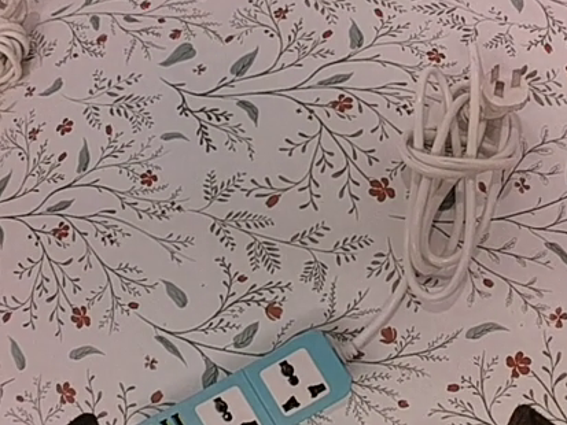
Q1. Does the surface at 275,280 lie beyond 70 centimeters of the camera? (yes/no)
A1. no

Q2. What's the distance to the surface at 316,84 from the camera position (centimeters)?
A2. 36.3

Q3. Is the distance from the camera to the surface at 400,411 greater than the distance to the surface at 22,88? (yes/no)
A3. no

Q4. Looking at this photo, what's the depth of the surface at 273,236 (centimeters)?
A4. 33.6

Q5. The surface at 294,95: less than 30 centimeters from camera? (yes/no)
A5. no

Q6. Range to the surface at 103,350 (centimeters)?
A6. 33.0

